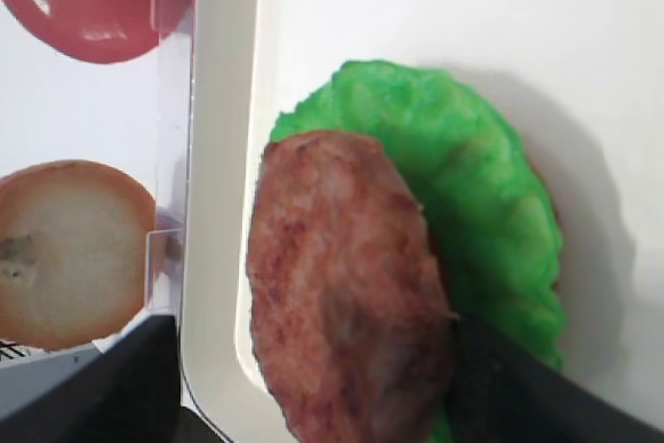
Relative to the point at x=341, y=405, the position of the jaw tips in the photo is higher.
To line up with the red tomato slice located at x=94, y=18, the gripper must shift left.
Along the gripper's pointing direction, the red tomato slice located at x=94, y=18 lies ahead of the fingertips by 16 centimeters.
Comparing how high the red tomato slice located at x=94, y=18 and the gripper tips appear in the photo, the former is higher.
